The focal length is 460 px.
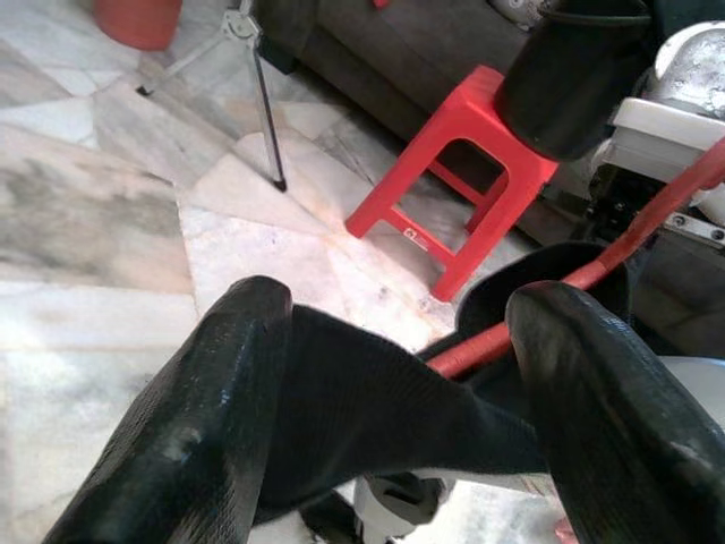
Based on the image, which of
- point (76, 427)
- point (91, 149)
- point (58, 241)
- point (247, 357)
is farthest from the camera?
point (91, 149)

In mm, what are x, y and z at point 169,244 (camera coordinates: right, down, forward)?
(-382, -49, 881)

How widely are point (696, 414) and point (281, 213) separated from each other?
1.042 metres

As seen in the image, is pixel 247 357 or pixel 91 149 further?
pixel 91 149

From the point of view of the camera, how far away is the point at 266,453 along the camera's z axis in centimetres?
7.6

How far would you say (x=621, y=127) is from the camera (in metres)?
0.201

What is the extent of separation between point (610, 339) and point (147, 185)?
101.1 cm

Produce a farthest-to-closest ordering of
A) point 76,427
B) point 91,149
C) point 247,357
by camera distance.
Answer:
1. point 91,149
2. point 76,427
3. point 247,357

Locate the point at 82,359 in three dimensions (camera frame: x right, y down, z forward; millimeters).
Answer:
(-439, 140, 697)

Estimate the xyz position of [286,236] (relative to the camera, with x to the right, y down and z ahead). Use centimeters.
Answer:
(-18.1, -7.5, 102.8)

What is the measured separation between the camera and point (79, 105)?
97.3cm

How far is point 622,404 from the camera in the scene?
6.2 cm

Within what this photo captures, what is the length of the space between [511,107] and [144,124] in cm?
79.6

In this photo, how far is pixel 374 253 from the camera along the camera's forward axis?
112.9 centimetres

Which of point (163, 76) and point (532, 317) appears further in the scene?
point (163, 76)

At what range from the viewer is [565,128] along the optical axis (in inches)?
32.87

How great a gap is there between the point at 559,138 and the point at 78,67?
1.055 m

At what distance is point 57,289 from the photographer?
743mm

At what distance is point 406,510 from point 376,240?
79.0cm

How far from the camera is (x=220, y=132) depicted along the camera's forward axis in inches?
44.32

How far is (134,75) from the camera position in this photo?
3.603ft

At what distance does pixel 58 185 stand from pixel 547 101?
0.923 meters
